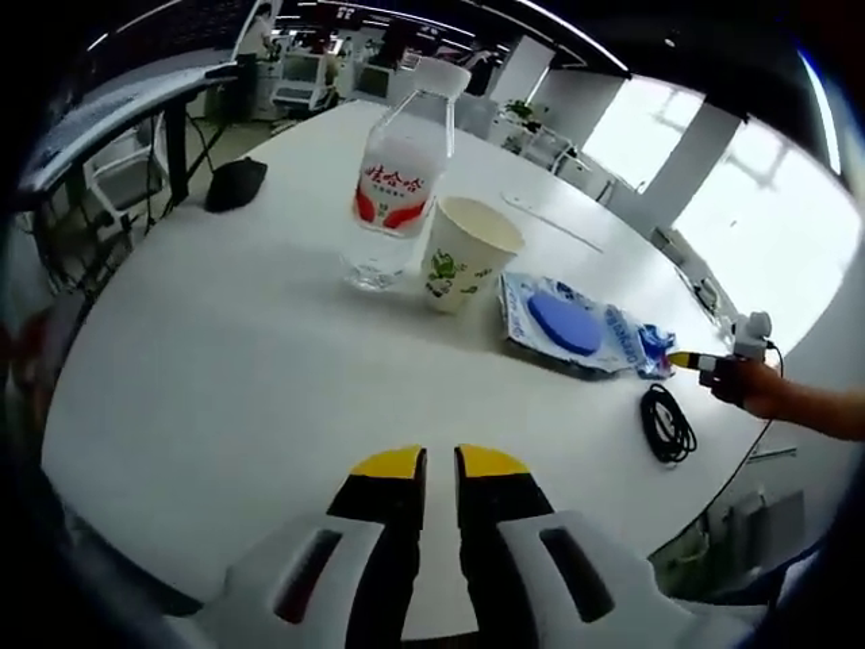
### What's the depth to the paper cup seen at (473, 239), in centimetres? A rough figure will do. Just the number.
18

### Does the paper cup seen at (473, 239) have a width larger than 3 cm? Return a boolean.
True

